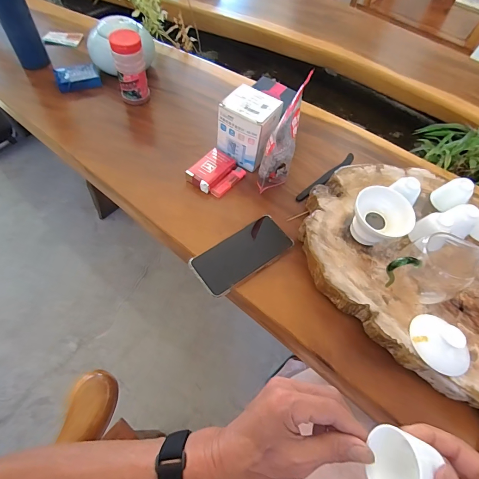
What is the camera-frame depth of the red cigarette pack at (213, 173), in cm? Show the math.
Edges: (193, 184), (225, 154)
Physical size parallel to the image plane ≈ 8.1 cm
Apparent size = √((225 − 193)² + (184 − 154)²) = 44 px
Focal length ≈ 310 px
Distance from the camera = focal length × physical size ÷ apparent size = 310 × 8.1 ÷ 44 = 57.1 cm
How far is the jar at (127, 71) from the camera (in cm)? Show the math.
Edges: (122, 29), (137, 104)
Physical size parallel to the image plane ≈ 15.7 cm
Apparent size = √((137 − 122)² + (104 − 29)²) = 76 px
Distance from the camera = focal length × physical size ÷ apparent size = 310 × 15.7 ÷ 76 = 64.0 cm
